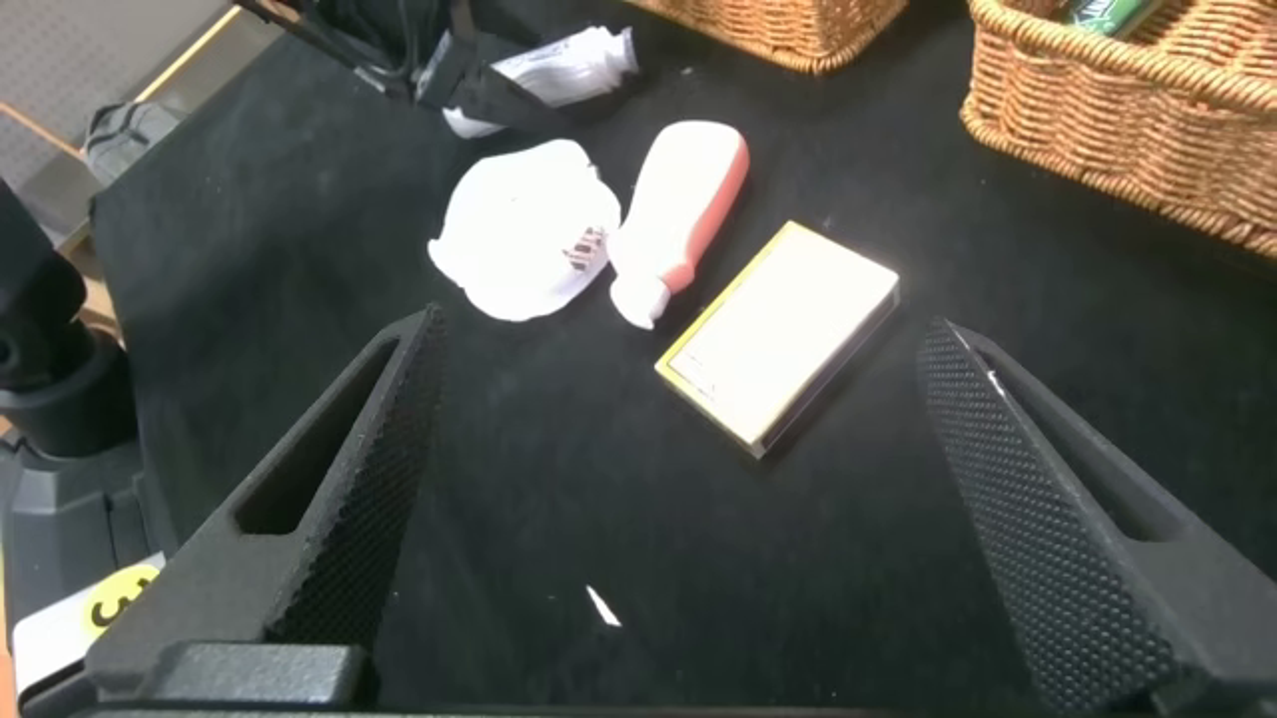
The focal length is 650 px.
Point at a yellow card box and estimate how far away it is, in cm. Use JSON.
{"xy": [765, 348], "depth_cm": 28.0}
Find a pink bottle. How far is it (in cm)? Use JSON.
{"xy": [693, 170], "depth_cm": 32.8}
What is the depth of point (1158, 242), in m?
0.25
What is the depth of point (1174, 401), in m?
0.23
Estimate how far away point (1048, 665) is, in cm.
8.5
